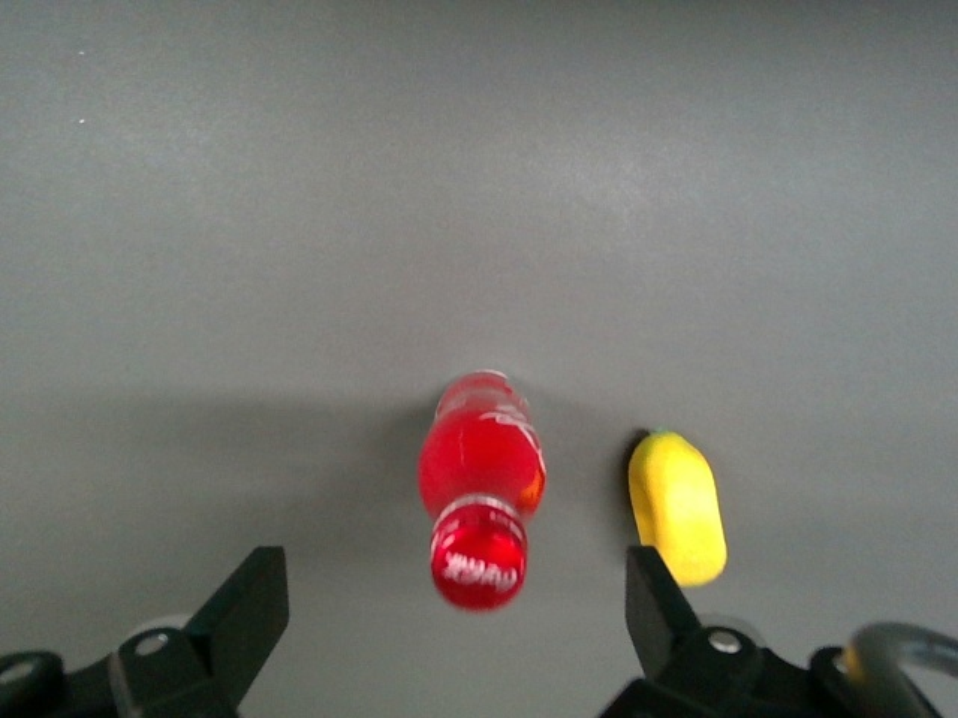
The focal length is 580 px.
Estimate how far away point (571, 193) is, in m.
0.324
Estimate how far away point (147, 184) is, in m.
0.322
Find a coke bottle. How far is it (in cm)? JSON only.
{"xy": [481, 459], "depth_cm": 20.0}
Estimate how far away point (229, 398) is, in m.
0.338
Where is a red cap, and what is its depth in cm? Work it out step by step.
Position in the image: (476, 534)
Endpoints: (479, 495), (479, 609)
Size in pixels = 609 − 495 = 114 px
Actual size ≈ 3.1 cm
Distance from the camera = focal length × actual size / size in pixels = 580 × 3.1 / 114 = 15.8 cm
